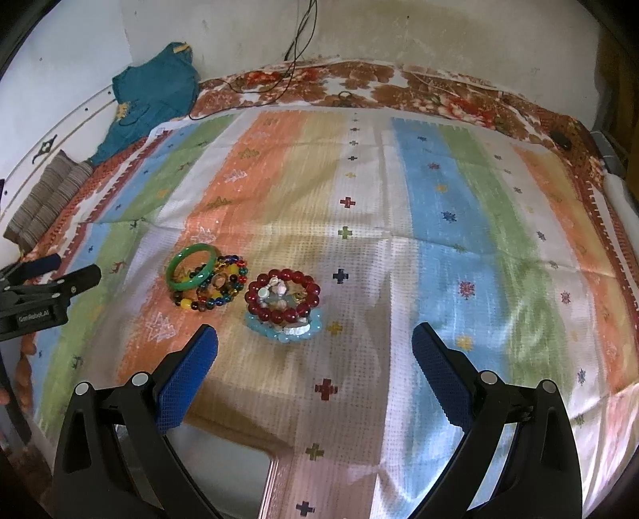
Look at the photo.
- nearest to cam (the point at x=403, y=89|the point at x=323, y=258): The point at x=323, y=258
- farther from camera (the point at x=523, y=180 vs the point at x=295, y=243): The point at x=523, y=180
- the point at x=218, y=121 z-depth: 53.0 cm
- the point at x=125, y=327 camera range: 22.4 cm
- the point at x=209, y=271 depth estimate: 26.5 cm
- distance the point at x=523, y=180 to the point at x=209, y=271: 58.8 cm
